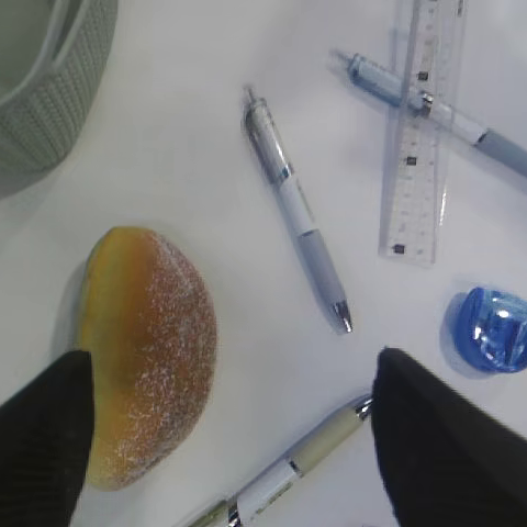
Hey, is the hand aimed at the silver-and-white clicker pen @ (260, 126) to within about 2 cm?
no
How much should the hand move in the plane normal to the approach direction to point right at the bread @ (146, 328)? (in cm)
left 3.5 cm and down 3.8 cm
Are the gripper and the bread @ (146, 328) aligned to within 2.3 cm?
no
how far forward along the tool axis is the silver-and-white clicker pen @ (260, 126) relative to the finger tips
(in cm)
approximately 20.4 cm
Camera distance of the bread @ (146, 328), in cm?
approximately 22.1 cm
